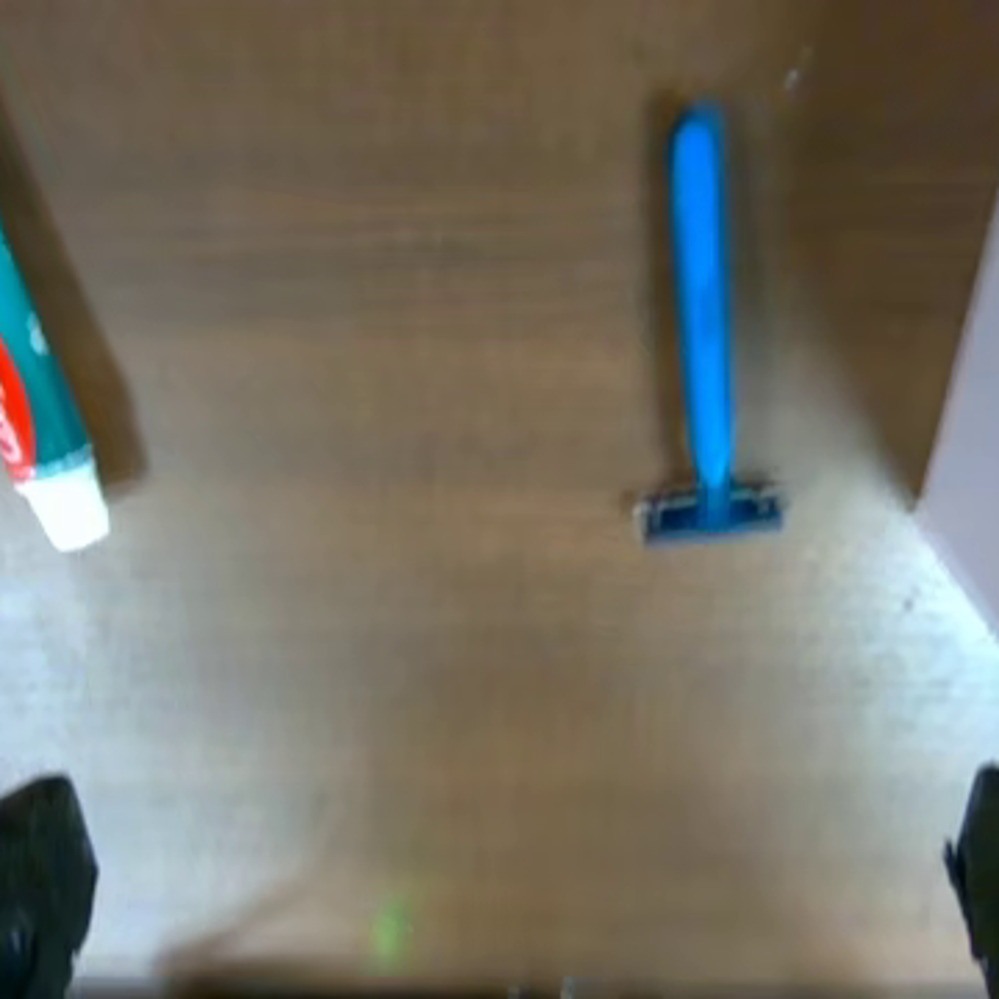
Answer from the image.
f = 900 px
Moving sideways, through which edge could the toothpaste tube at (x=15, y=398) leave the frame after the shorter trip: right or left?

left

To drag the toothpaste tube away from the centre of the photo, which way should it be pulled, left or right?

left

